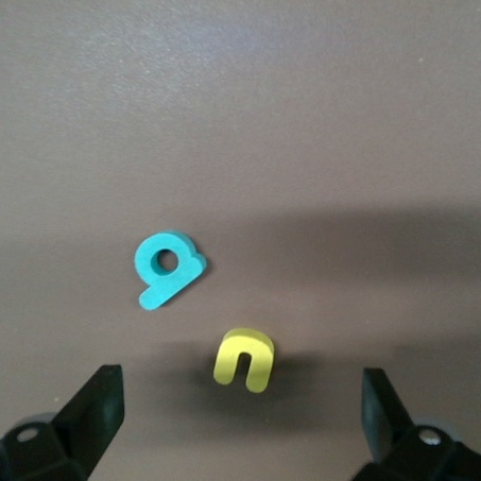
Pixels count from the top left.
in my own camera frame should I move up or down so I'm pointing straight at the small yellow foam letter Up
i need the depth for the small yellow foam letter
[cm] 16.9 centimetres
How far is the small yellow foam letter laterally from where the fingertips are in cm? Left by 0.3 centimetres
